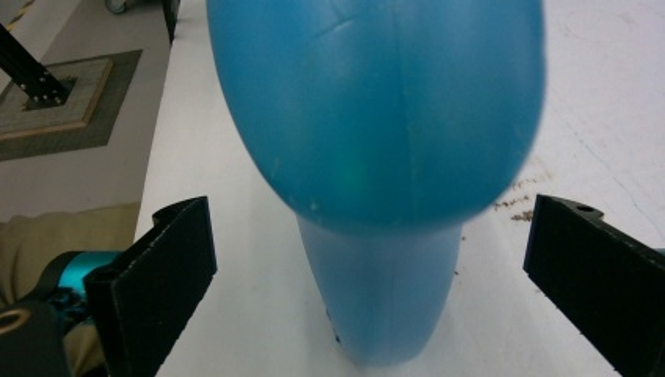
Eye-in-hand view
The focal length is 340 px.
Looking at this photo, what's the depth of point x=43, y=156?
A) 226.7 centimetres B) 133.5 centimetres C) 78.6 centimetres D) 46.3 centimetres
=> B
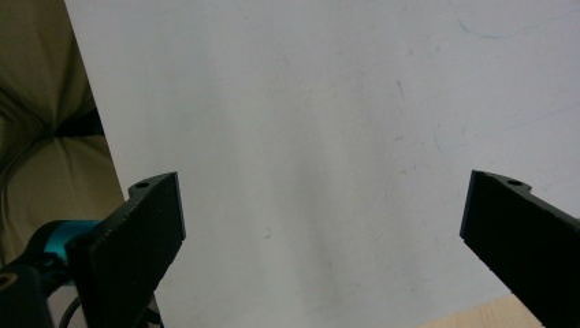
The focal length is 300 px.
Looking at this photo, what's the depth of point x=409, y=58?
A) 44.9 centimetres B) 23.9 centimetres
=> B
